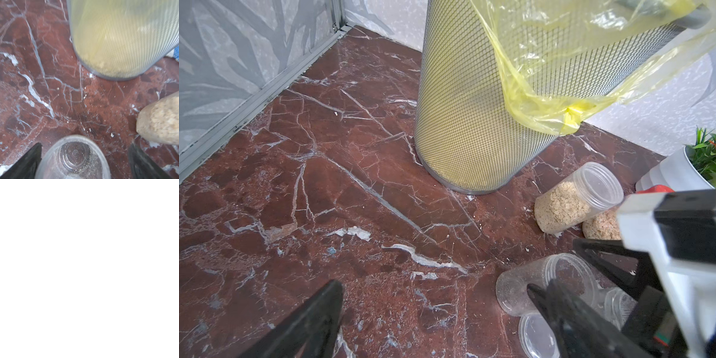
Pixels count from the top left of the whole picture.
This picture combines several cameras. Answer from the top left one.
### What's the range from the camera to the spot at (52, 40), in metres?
From the viewpoint of this photo, the spot at (52, 40) is 0.257 metres away.

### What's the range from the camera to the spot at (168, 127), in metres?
From the viewpoint of this photo, the spot at (168, 127) is 0.136 metres away.

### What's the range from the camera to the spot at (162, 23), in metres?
From the viewpoint of this photo, the spot at (162, 23) is 0.115 metres away.

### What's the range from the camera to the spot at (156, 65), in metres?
From the viewpoint of this photo, the spot at (156, 65) is 0.262 metres away.

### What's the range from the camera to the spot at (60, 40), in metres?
From the viewpoint of this photo, the spot at (60, 40) is 0.259 metres away.

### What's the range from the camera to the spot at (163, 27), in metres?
From the viewpoint of this photo, the spot at (163, 27) is 0.120 metres away.

